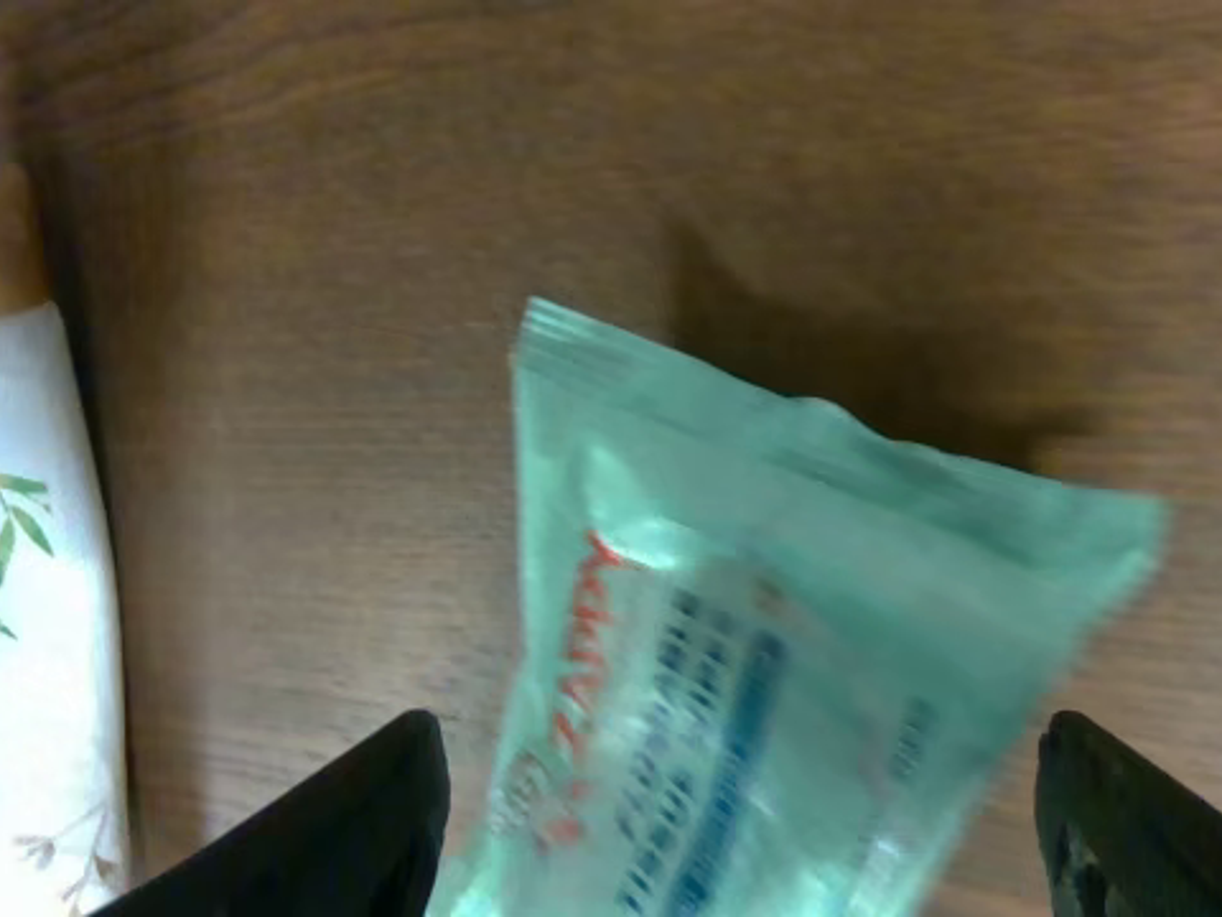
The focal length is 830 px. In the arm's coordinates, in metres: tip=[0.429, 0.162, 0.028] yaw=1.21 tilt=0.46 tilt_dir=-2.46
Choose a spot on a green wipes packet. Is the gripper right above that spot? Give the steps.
Green wipes packet: at (818, 594)
Spot straight below the gripper: (729, 755)
Error right in the image ≈ 0.008 m
Error up in the image ≈ 0.019 m
Image right, in the arm's axes = (cos(yaw), sin(yaw)) = (cos(1.21), sin(1.21)) = (0.353, 0.936)
Image up, in the arm's axes = (-sin(yaw), cos(yaw)) = (-0.936, 0.353)
Move = error right * image right + error up * image up = 0.008 * (0.353, 0.936) + 0.019 * (-0.936, 0.353) = (-0.015, 0.014) m
Goal = tip + move = (0.429, 0.162) + (-0.015, 0.014) = (0.414, 0.176) m
Length of the move = sqrt((-0.015)^2 + 0.014^2) = 0.021 m
Lined up (within 0.02 m)? 0.021 >= 0.02, so no
